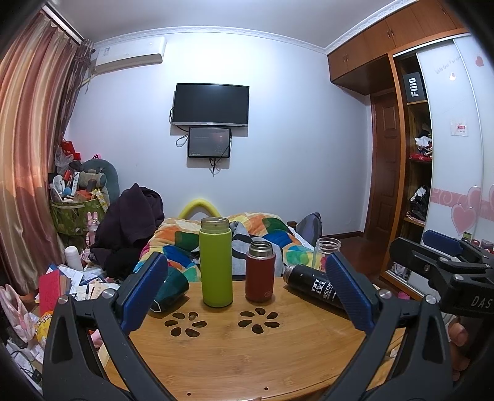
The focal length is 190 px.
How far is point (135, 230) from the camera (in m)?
0.85
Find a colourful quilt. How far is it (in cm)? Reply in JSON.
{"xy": [175, 238], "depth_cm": 85.7}
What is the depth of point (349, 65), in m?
1.52
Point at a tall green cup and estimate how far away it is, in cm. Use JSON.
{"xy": [215, 233], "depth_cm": 32.7}
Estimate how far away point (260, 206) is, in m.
2.01
